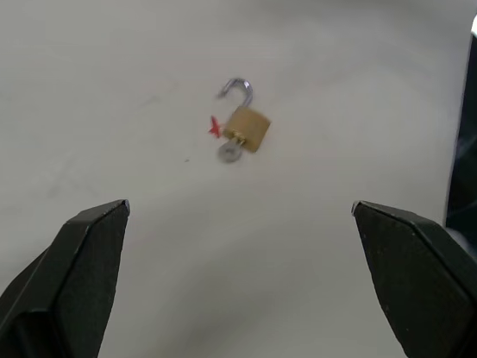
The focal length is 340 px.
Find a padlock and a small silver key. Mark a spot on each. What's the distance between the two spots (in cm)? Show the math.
Padlock: at (247, 127), depth ≈ 20.9 cm
Small silver key: at (229, 153), depth ≈ 20.1 cm
Difference across the image ≈ 2.0 cm
Depth difference = 20.9 - 20.1 = 0.8 cm
Distance = √(difference across the image² + depth difference²) = √(2.0² + 0.8²) = 2.2 cm
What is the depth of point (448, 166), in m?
0.255
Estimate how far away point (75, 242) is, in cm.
7.0
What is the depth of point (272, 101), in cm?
22.9
